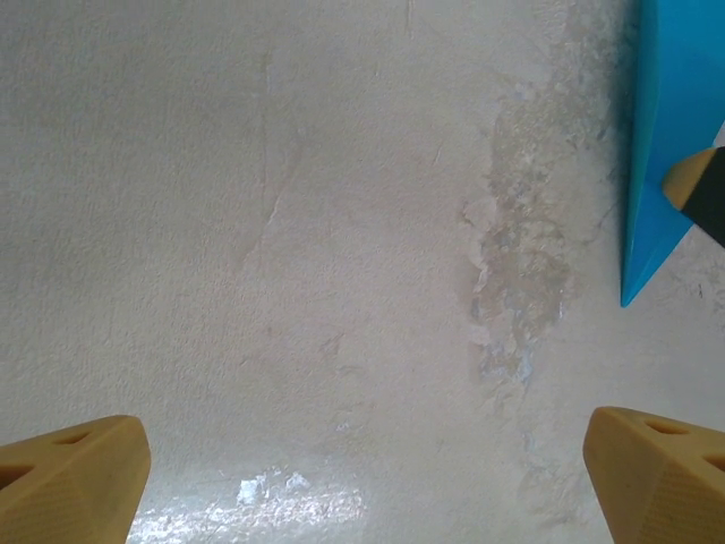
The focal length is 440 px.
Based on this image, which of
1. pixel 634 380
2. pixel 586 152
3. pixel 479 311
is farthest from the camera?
pixel 634 380

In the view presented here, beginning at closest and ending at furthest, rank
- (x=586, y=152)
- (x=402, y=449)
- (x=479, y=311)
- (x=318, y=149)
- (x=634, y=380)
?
(x=318, y=149) < (x=402, y=449) < (x=479, y=311) < (x=586, y=152) < (x=634, y=380)

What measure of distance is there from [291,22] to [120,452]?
156 mm

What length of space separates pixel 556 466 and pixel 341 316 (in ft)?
0.596

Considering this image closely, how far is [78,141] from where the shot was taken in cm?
13.5

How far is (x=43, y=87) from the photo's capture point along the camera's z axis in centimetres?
13.0

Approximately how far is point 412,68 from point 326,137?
5.7cm

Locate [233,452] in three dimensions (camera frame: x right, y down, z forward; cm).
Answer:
(-4.6, 6.9, 16.4)

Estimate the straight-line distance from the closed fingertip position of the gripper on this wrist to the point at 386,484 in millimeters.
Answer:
126

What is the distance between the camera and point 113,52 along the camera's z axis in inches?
5.46

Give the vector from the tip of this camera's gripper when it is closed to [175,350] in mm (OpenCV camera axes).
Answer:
(-64, -6, 58)

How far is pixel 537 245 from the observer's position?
0.812ft

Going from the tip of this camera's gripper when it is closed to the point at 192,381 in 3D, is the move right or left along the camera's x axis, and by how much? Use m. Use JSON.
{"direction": "left", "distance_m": 0.059}

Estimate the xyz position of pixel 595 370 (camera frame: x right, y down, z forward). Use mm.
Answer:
(153, 65, 283)

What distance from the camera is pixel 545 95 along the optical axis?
24.6 centimetres

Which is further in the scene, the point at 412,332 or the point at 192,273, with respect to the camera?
the point at 412,332

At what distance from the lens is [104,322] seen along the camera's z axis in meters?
0.141

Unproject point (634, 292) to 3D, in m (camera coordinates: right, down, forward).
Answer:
(0.185, 0.016, 0.293)

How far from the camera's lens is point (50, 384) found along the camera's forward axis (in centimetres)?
13.4

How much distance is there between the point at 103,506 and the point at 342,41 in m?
0.174

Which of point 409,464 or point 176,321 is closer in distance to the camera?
point 176,321

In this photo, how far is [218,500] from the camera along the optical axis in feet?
0.531

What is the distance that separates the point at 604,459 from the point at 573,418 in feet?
0.695

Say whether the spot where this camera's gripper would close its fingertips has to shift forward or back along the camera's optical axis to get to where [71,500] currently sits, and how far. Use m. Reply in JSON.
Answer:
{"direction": "back", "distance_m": 0.022}

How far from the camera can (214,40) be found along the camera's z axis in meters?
0.154

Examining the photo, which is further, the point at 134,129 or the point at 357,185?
the point at 357,185

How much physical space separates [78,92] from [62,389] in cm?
9.2
